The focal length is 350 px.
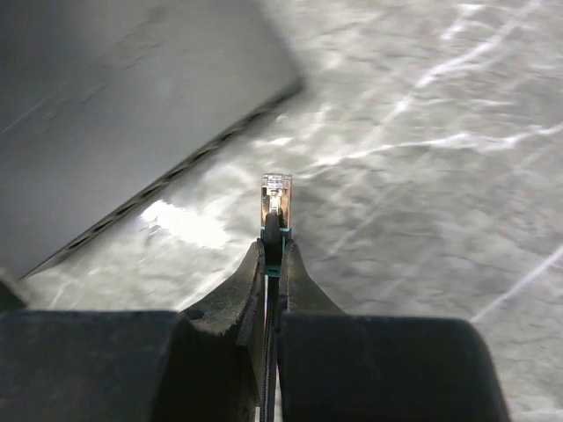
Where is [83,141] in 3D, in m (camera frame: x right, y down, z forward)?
(-0.087, -0.029, 0.146)

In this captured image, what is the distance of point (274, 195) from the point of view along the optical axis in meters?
0.137

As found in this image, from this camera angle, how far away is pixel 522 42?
0.155m

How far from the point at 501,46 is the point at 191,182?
158 mm

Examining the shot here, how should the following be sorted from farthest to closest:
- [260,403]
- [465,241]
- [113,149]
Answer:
[465,241] > [113,149] > [260,403]

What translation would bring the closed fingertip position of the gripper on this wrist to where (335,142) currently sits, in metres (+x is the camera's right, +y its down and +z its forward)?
(0.028, -0.050, 0.016)

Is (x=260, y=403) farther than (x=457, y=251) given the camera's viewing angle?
No

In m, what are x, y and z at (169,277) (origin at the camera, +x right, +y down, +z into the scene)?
(-0.061, 0.035, 0.179)

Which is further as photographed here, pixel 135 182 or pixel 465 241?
pixel 465 241

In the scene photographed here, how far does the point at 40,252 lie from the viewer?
0.506 ft

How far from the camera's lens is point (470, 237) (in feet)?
0.552

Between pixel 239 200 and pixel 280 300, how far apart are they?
9.2 cm

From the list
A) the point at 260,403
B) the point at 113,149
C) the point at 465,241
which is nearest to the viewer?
the point at 260,403

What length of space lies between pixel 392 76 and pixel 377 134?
0.089 ft

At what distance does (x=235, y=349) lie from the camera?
5.3cm

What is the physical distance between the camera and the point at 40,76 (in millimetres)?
143

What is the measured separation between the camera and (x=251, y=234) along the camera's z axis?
0.173 metres

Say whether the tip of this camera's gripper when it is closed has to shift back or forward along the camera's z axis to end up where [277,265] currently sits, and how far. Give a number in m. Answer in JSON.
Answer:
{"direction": "back", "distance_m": 0.027}

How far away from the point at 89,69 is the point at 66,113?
2.1 cm

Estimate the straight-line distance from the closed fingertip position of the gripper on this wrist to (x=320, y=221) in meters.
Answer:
0.033

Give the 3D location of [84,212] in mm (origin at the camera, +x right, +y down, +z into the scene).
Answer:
(-90, 1, 151)

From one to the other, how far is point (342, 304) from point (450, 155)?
9.0 centimetres

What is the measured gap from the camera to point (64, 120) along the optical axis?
14.5 cm

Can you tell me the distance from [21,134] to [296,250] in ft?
0.419

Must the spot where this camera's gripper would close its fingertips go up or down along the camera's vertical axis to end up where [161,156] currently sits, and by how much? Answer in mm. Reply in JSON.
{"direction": "up", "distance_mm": 41}

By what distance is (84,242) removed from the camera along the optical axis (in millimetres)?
174

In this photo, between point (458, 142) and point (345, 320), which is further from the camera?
point (458, 142)
